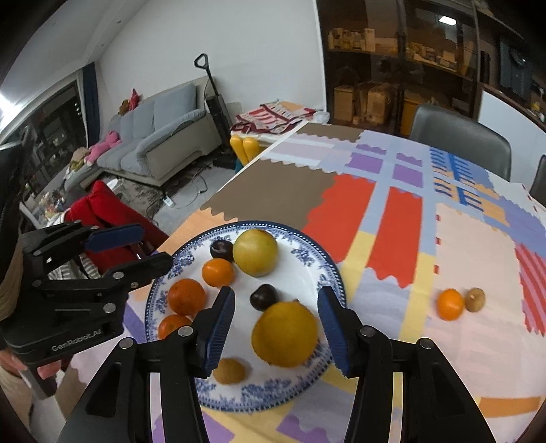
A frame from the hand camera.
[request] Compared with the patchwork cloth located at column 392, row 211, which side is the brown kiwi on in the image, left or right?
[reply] left
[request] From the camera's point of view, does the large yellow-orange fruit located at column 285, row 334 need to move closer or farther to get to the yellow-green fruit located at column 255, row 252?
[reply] farther
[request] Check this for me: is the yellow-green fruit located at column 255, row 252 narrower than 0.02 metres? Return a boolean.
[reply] false
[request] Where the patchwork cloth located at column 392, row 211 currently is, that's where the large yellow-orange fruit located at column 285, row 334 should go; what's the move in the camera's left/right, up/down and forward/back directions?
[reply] 0.164 metres right, then 0.107 metres up, then 0.135 metres forward
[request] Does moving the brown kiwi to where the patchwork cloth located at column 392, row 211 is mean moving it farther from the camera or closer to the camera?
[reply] farther
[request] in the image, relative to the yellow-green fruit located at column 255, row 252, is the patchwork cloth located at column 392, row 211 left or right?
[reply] right
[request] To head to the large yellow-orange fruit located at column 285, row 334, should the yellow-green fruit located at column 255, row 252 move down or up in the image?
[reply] down
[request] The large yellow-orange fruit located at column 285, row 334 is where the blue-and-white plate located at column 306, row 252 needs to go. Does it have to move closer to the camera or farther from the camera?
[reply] closer
